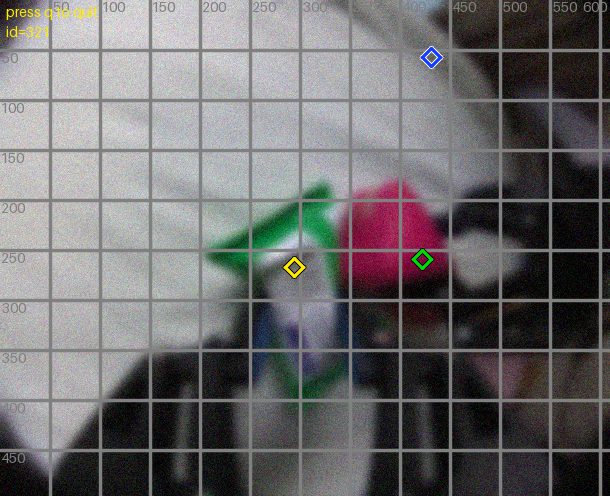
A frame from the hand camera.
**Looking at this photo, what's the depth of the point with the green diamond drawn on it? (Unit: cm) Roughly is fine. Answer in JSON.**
{"estimate_cm": 10}

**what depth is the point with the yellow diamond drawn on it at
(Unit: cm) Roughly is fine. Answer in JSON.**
{"estimate_cm": 9}

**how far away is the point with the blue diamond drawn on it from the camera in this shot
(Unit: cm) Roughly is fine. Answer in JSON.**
{"estimate_cm": 23}

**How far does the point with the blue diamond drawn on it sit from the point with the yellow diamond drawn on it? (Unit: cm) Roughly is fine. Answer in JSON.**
{"estimate_cm": 37}

